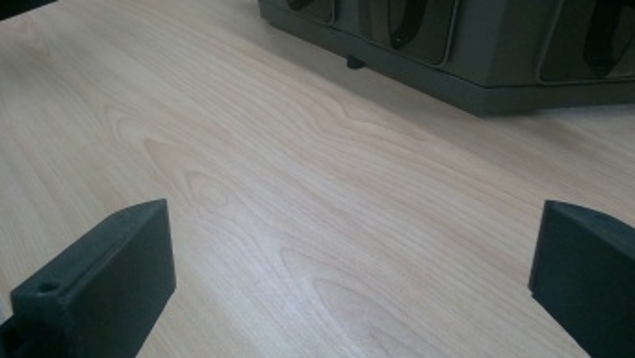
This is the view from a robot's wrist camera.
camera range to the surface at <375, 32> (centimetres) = 28
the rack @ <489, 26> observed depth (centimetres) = 24
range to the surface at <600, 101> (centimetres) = 27
